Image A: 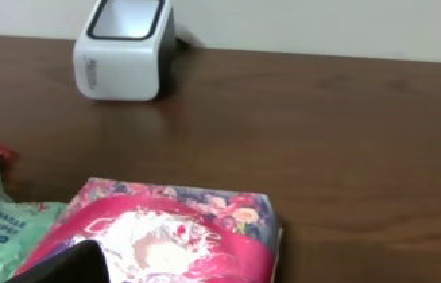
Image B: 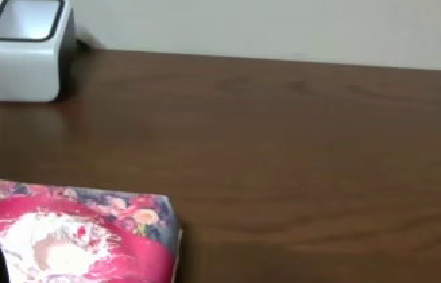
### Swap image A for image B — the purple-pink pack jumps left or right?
left

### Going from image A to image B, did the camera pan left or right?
right

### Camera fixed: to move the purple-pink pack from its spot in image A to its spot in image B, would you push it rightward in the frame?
no

